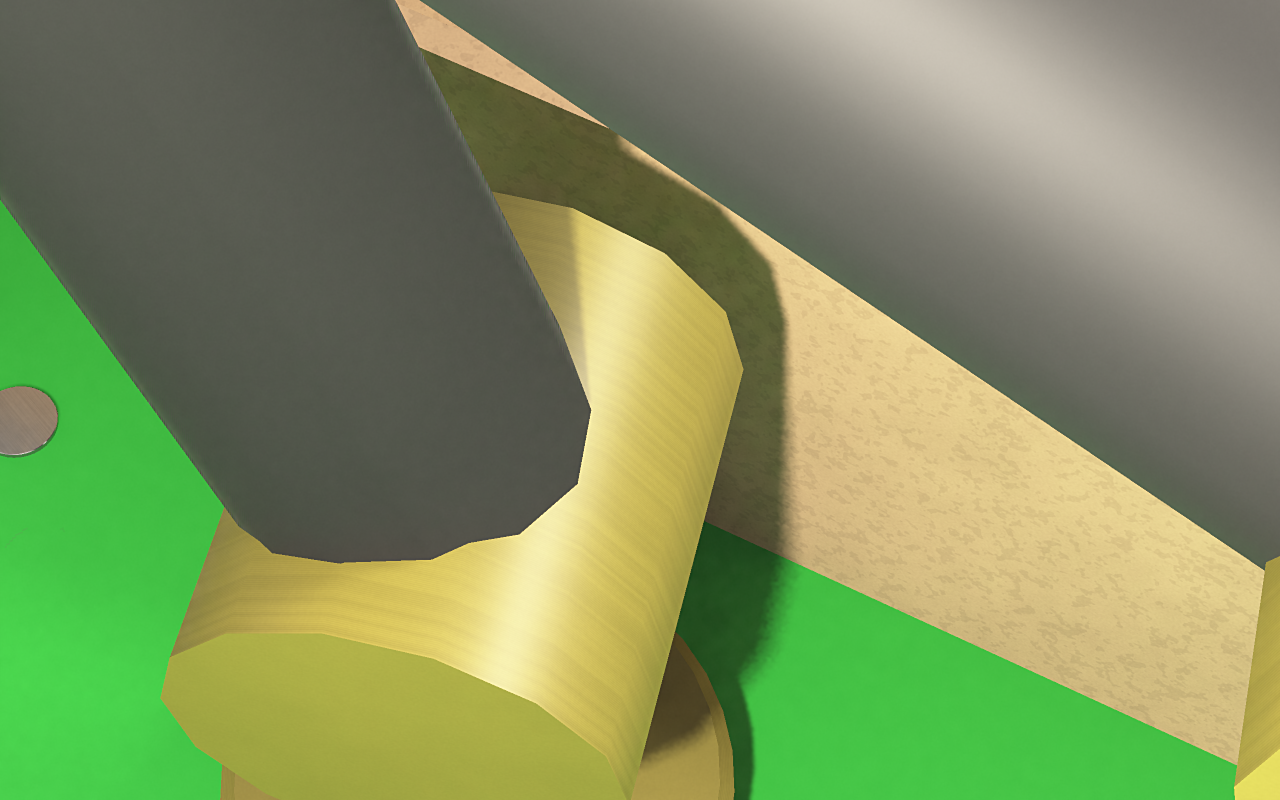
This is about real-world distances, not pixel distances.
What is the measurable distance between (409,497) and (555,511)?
41 mm

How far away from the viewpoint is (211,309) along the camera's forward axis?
502 mm

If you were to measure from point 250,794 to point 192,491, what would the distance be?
119mm

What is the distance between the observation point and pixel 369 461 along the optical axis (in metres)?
0.54

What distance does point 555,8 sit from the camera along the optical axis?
337 mm

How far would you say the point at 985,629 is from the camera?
798 mm

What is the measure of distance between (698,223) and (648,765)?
5.84 inches

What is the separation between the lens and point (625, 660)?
1.936ft

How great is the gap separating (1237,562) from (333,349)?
11.22 inches

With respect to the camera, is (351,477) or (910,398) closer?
(351,477)

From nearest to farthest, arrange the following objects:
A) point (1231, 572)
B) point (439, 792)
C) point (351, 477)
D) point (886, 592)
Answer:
point (351, 477)
point (439, 792)
point (1231, 572)
point (886, 592)

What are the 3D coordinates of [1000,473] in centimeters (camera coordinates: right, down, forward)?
(9.3, 1.9, 72.9)

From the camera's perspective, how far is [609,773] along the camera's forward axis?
58.7cm

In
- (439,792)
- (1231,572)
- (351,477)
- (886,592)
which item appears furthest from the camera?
(886,592)

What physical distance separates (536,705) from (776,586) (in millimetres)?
257

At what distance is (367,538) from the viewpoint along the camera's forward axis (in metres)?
0.56

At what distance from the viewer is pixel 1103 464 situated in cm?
70.2

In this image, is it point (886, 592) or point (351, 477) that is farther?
point (886, 592)

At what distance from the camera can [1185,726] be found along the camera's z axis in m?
0.79

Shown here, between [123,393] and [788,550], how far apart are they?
0.20 m

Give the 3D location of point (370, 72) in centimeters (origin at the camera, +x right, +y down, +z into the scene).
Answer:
(-4.7, -5.7, 49.2)

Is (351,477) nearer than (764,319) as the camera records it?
Yes

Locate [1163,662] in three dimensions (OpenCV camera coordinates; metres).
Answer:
(0.142, 0.071, 0.765)
